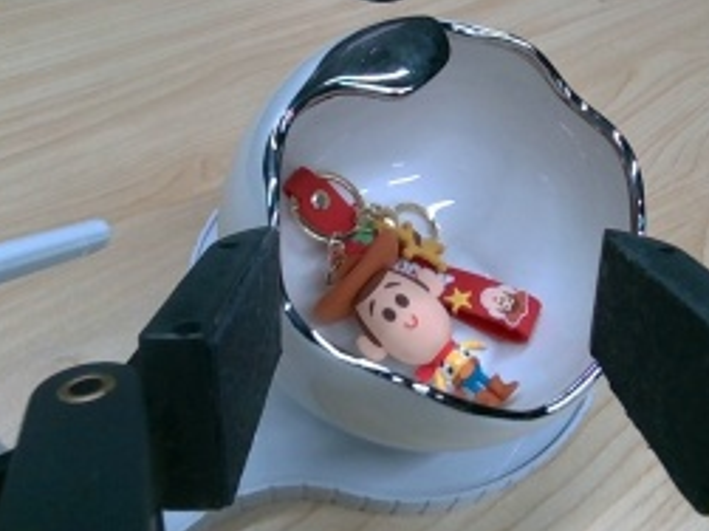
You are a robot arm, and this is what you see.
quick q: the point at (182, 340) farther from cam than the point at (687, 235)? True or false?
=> false
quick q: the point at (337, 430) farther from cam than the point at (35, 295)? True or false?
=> false
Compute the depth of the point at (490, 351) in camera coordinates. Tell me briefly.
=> Close to 8.8 inches.
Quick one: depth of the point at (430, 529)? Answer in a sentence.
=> It's about 8.4 inches away.
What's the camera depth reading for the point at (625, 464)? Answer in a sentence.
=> It's 9.1 inches away.
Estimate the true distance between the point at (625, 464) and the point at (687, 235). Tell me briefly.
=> About 5.1 inches apart.
